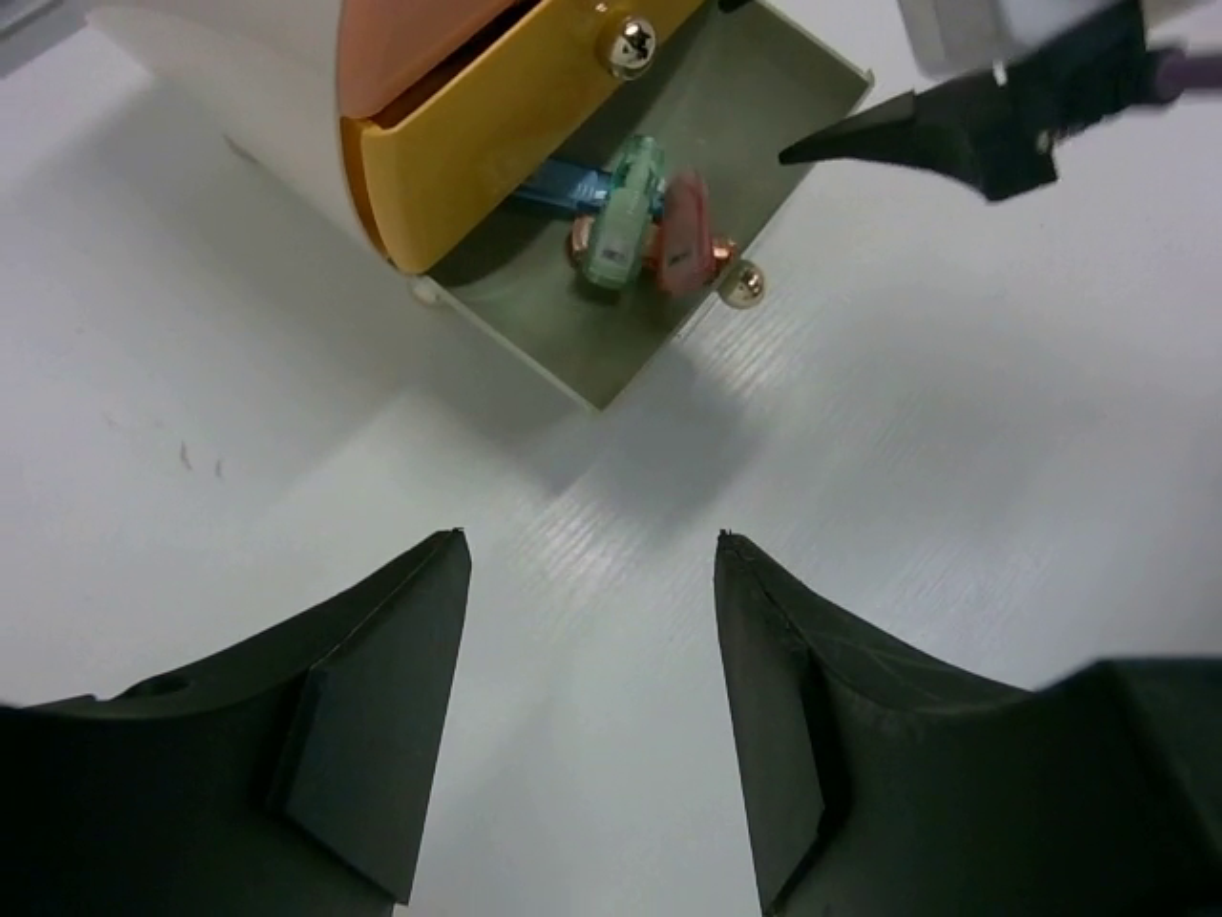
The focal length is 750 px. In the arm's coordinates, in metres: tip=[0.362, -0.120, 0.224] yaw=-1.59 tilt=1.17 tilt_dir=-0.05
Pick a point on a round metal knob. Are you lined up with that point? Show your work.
Round metal knob: pixel (631, 39)
Going straight down, the gripper lands at: (562, 633)
Gap right in the picture ≈ 0.018 m
Gap up in the picture ≈ 0.200 m
Picture right, in the arm's axes = (cos(yaw), sin(yaw)) = (cos(-1.59), sin(-1.59)) = (-0.019, -1.000)
Picture up, in the arm's axes = (-sin(yaw), cos(yaw)) = (1.000, -0.019)
Move = gap right * picture right + gap up * picture up = 0.018 * (-0.019, -1.000) + 0.200 * (1.000, -0.019) = (0.200, -0.022) m
Goal = tip + move = (0.362, -0.120) + (0.200, -0.022) = (0.562, -0.142) m
Length of the move = sqrt(0.200^2 + (-0.022)^2) = 0.201 m
Lined up (within 0.02 m)? 0.201 >= 0.02, so no
